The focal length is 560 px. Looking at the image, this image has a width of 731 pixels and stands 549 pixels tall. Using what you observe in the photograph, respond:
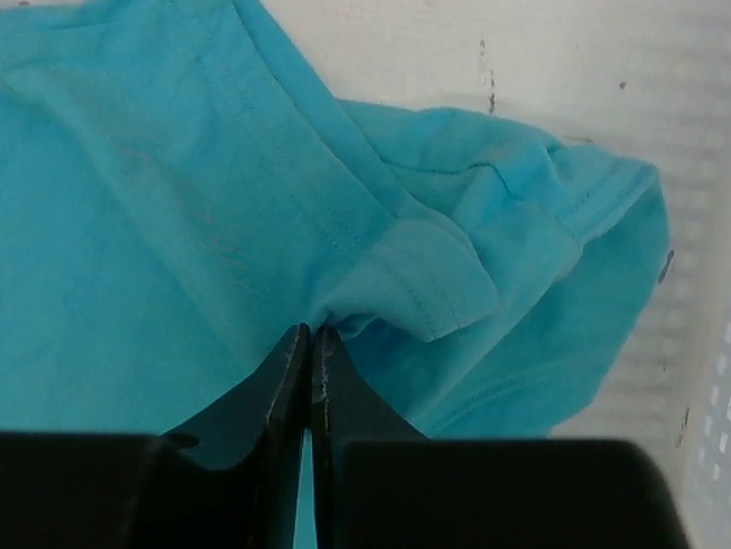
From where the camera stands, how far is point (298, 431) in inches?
3.24

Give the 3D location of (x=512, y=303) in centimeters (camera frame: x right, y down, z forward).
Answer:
(4.5, 0.9, 17.5)

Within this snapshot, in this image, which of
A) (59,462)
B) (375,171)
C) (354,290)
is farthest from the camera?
(375,171)

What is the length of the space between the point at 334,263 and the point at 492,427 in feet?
0.260

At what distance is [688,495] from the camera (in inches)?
8.31

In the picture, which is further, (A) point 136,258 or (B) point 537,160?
(A) point 136,258

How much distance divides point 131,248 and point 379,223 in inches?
3.61

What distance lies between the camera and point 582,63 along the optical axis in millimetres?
194

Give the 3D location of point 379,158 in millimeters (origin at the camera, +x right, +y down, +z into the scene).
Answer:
(5, -39, 191)

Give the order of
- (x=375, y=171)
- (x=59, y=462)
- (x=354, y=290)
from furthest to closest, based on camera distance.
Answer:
(x=375, y=171), (x=354, y=290), (x=59, y=462)

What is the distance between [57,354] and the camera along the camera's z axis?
20.6 centimetres

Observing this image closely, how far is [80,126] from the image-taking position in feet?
0.609

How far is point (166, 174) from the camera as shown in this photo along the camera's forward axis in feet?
0.629

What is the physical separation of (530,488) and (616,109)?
0.192 m

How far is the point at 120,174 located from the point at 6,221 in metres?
0.052

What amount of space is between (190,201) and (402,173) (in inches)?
2.95

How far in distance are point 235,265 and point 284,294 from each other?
2.0 cm

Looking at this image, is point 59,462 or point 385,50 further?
point 385,50

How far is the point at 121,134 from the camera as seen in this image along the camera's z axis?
0.618 ft

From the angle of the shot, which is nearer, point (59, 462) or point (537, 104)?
point (59, 462)

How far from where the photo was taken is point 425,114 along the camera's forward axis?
192 mm

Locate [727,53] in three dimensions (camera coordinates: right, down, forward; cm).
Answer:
(12.2, -7.4, 19.3)

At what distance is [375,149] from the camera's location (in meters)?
0.194
